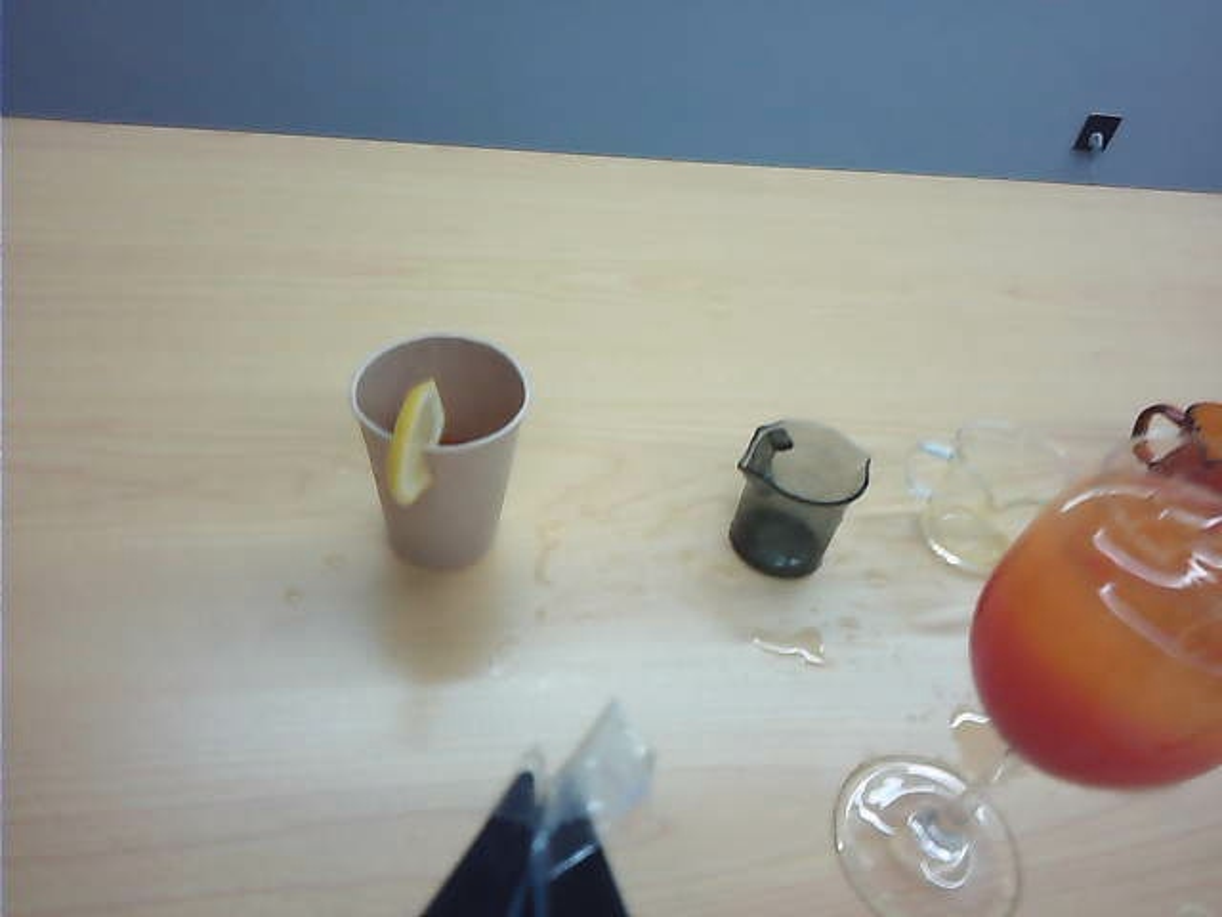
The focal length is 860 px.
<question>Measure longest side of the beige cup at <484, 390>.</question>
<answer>10.6 centimetres</answer>
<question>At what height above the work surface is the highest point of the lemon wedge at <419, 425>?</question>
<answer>11.9 centimetres</answer>
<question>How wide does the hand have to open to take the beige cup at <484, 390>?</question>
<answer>5.8 centimetres</answer>
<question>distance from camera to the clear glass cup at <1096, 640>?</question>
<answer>21.4 centimetres</answer>
